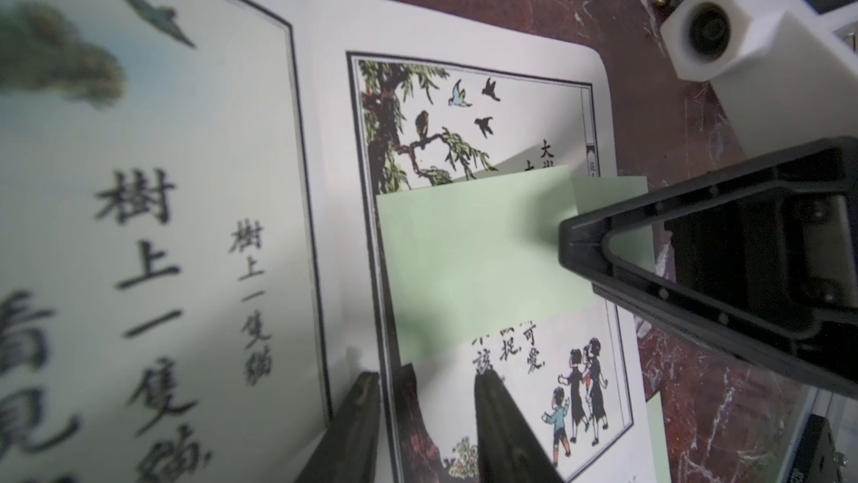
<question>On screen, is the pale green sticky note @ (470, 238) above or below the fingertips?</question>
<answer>above</answer>
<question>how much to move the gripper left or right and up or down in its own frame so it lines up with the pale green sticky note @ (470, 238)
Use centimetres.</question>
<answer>1.7 cm right, 2.0 cm up</answer>
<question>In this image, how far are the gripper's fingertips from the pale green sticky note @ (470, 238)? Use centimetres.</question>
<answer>around 4.9 cm</answer>
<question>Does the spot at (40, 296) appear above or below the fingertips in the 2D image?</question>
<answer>above</answer>
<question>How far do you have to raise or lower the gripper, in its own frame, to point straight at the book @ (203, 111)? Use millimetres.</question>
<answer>70 mm up</answer>
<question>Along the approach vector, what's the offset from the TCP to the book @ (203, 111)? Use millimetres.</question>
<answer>around 19 mm</answer>
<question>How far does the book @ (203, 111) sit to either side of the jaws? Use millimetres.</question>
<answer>55 mm left</answer>
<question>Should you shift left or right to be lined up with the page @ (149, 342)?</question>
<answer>left</answer>
